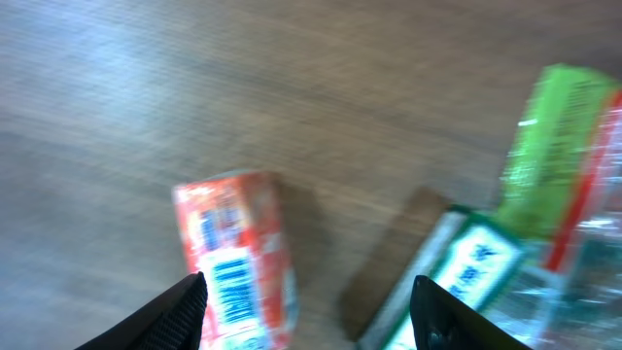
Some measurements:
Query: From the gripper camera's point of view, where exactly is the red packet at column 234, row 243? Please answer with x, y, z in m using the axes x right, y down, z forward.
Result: [-0.026, 0.025, 0.113]
